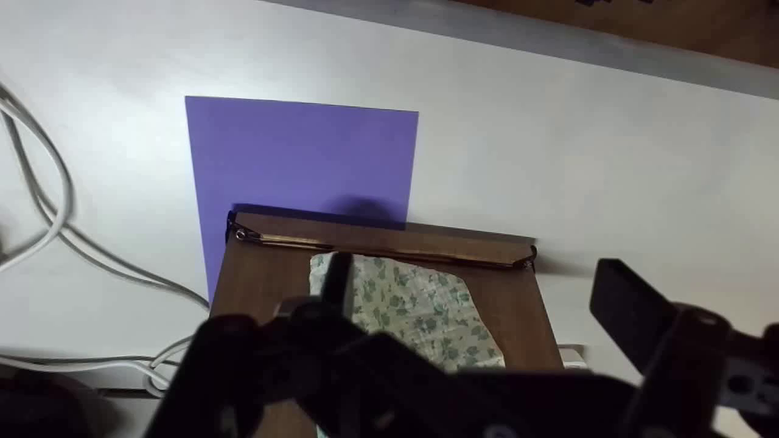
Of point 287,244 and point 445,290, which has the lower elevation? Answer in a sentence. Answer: The one that's lower is point 287,244.
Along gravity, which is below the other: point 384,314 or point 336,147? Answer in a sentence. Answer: The one that's lower is point 336,147.
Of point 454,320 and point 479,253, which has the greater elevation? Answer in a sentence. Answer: Of point 454,320 and point 479,253, point 454,320 is higher.
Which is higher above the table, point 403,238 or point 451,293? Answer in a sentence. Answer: Of point 403,238 and point 451,293, point 451,293 is higher.
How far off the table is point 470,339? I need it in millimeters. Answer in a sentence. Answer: Measured up from the table, point 470,339 is at 157mm.
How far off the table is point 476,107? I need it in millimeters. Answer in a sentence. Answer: Measured up from the table, point 476,107 is at 0mm.
